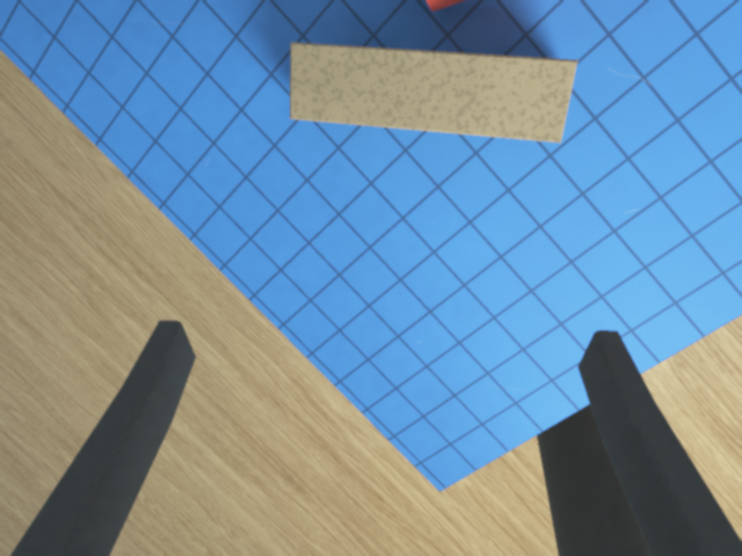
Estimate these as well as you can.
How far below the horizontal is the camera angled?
67°.
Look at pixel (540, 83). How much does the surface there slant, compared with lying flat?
0°.
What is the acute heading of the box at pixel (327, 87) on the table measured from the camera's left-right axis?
4°.
